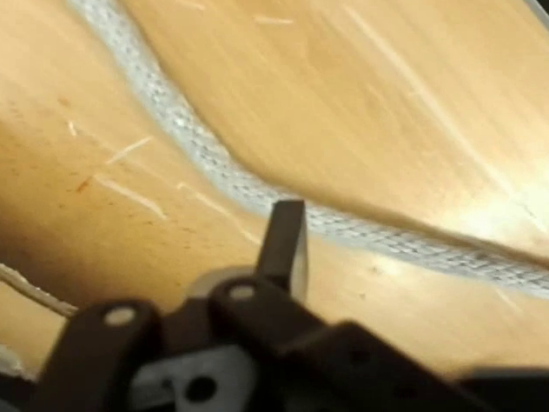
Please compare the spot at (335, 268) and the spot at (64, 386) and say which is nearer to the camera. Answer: spot at (64, 386)
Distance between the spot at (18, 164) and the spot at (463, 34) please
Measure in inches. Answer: 9.4
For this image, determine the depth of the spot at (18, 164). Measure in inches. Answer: 14.0
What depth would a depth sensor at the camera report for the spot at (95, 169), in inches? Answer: 14.0
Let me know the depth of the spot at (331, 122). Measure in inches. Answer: 13.2
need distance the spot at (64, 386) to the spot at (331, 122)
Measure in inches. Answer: 10.1
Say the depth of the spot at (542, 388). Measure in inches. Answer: 3.4
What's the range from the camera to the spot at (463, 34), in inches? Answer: 12.2
